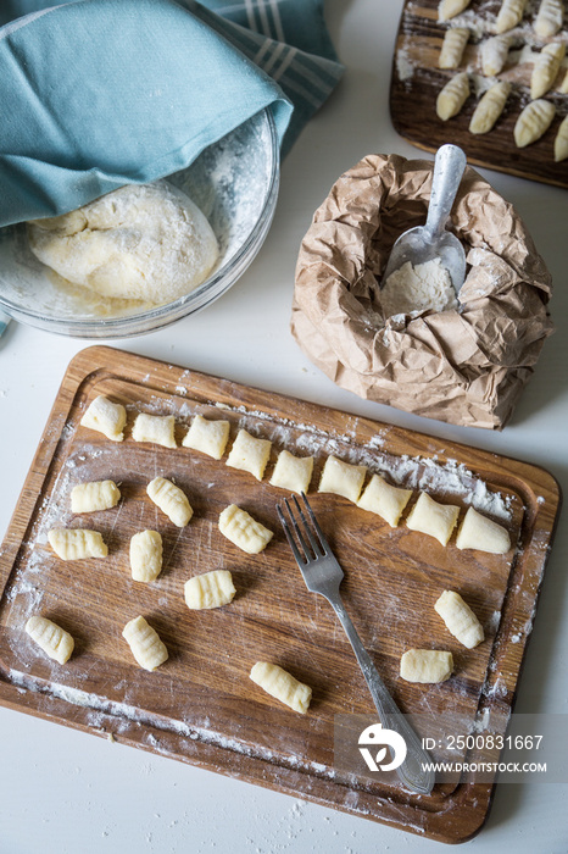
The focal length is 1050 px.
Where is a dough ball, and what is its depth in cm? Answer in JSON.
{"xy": [131, 244], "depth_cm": 60.0}
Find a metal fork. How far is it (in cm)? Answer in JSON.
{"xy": [328, 586], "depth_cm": 61.4}
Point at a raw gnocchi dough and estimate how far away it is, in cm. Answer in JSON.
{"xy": [282, 686], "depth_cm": 59.5}
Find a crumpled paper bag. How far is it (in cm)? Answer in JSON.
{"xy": [421, 343], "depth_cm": 55.9}
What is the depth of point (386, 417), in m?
0.647
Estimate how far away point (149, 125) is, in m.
0.610
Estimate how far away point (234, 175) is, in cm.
63.7
